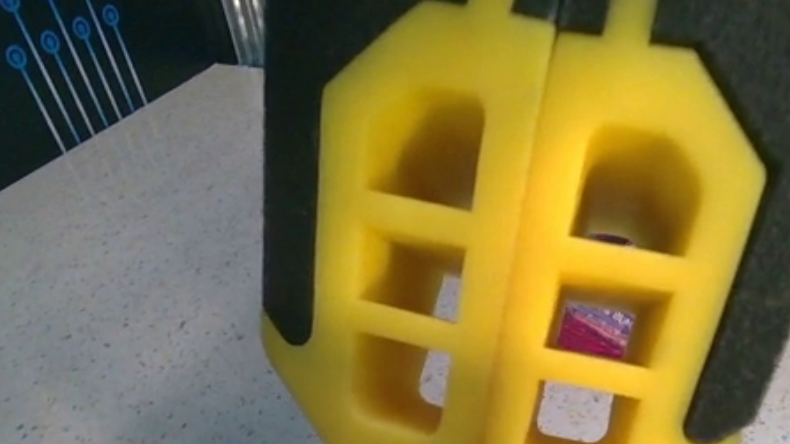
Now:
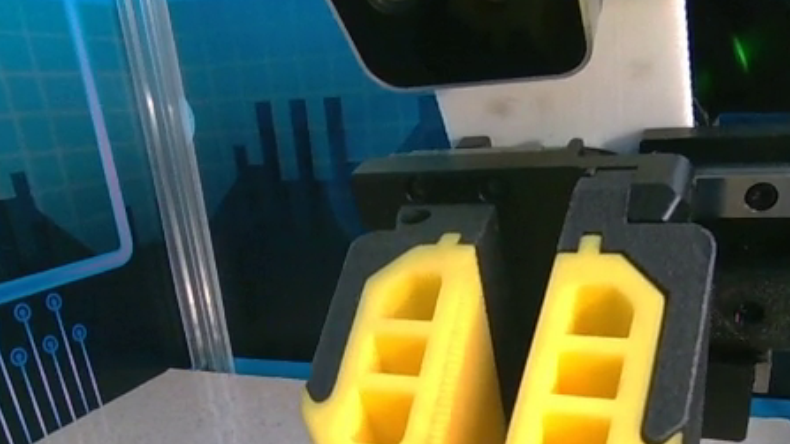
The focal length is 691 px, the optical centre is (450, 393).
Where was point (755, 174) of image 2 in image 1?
moved
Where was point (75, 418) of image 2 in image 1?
[121, 117]
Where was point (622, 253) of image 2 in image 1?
moved
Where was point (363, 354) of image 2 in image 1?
moved
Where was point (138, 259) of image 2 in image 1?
out of view
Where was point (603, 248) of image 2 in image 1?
moved
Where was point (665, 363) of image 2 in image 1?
moved
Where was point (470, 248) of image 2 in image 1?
moved
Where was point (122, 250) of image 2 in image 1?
out of view
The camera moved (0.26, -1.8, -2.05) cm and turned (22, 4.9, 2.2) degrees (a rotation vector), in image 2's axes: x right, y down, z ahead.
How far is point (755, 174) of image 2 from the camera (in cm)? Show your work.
Match in image 1: it moved, so can't triangulate
Depth by eye ≈ 12.7 cm
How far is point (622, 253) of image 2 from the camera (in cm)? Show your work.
Match in image 1: it moved, so can't triangulate
Depth by eye ≈ 11.4 cm
